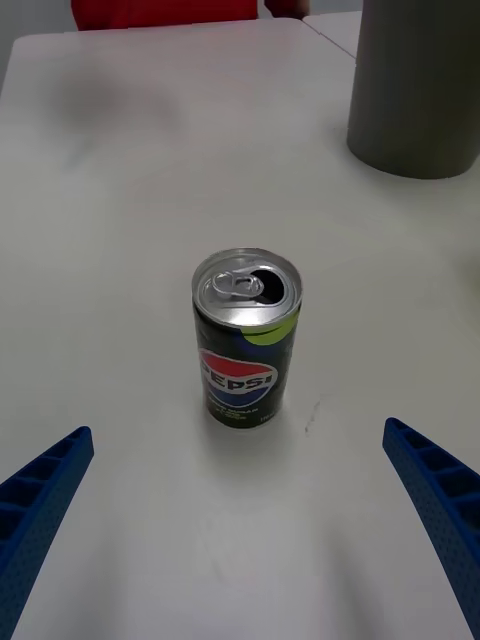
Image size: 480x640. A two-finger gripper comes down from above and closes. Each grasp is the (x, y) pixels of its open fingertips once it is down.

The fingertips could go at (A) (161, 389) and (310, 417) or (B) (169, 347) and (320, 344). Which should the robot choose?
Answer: B

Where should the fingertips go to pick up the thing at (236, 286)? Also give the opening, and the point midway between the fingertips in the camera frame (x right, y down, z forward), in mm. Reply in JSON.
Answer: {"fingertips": [[175, 320], [315, 328]], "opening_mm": 73, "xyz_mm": [5, 1, 204]}

